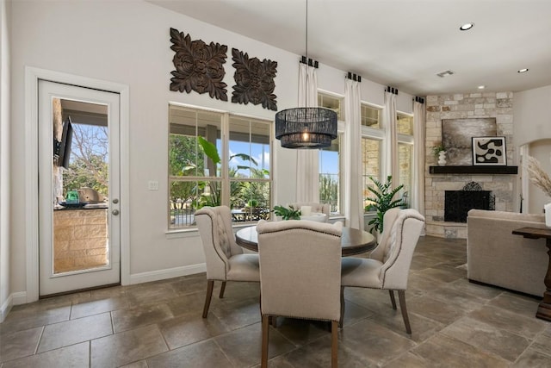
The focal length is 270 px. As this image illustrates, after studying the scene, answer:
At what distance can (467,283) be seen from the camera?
337 centimetres

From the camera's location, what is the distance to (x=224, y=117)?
4078 mm

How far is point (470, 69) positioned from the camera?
526 centimetres

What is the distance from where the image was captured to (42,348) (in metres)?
1.98

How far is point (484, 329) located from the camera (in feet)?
7.41

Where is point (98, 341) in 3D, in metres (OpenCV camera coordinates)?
(-1.34, 1.20, 2.07)

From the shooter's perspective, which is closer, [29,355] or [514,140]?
[29,355]

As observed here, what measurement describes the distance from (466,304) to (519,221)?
1151mm

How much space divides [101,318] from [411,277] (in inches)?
138

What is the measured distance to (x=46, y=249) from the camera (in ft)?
9.48

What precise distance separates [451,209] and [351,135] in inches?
136

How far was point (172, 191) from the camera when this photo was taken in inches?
146

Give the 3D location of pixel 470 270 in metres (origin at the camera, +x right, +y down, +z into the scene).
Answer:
(2.43, 1.07, 3.40)

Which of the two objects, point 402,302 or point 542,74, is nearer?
point 402,302

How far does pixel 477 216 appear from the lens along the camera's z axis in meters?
3.34

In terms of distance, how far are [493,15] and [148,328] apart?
210 inches

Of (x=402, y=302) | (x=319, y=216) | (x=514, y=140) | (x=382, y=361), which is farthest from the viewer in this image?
(x=514, y=140)

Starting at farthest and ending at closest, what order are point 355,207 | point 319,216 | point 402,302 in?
point 355,207 → point 319,216 → point 402,302

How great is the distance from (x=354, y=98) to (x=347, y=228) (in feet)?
11.1

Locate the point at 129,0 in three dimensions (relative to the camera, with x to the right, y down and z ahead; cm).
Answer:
(-175, -220, 326)

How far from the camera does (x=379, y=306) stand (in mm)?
2709

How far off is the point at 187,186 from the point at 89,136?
4.19 ft

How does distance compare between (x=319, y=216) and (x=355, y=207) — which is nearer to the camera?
(x=319, y=216)
